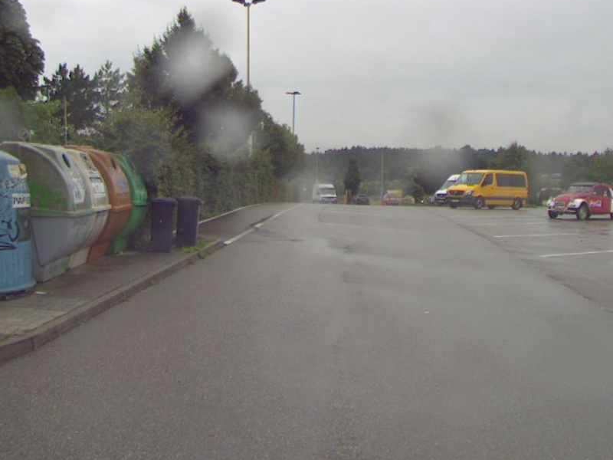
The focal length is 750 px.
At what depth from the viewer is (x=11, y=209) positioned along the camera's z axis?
7.84 metres

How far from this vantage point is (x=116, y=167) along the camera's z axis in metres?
11.8

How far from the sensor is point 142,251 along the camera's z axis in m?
12.1

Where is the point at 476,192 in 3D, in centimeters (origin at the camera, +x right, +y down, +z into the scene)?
(979, -215, 4587)

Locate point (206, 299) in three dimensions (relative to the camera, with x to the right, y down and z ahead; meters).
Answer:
(-1.17, 0.76, 8.63)

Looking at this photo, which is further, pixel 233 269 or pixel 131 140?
pixel 131 140

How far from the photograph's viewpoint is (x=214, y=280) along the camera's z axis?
9.95 m

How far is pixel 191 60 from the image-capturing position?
23234 mm

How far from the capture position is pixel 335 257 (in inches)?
523

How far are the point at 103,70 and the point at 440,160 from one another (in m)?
30.9

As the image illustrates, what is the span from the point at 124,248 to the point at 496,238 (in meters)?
9.61

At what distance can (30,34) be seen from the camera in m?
15.6

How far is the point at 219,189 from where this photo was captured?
90.6ft

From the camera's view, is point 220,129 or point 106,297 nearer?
point 106,297

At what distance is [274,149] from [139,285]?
37124 millimetres

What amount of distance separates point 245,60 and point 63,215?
3230 centimetres

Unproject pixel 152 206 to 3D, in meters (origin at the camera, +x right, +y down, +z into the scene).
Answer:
(-2.70, -0.39, 12.91)

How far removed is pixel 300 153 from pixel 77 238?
54519mm

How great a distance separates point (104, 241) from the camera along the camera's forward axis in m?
12.3

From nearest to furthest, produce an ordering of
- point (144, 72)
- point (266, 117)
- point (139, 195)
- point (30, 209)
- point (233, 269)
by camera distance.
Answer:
point (30, 209) < point (233, 269) < point (139, 195) < point (144, 72) < point (266, 117)

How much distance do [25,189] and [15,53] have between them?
24.3ft

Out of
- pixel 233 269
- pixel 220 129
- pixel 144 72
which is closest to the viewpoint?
pixel 233 269

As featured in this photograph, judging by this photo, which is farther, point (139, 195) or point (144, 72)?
point (144, 72)
